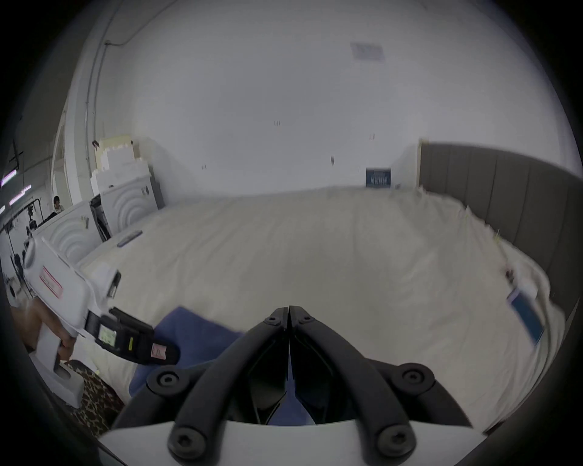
(1) the surface at (317, 277) vs the surface at (211, 345), which is further away
Answer in JSON.
Solution: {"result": "surface at (317, 277)"}
(2) Compared to the surface at (194, 243), how much farther from the lens is the surface at (148, 210), in millimetres? Answer in JSON.
Solution: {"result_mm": 671}
(3) Would you say the surface at (356, 201) or the surface at (205, 161) is farther from the camera? Answer in JSON.
Solution: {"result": "surface at (205, 161)"}
(4) At what distance from the camera does the surface at (379, 174) appear, in millimetres? Answer in JSON.
Solution: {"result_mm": 1021}
(5) Give an estimate of the distance between the surface at (205, 161) and the surface at (148, 210). I need it in millimetres. Answer in JSON.
Solution: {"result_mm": 709}
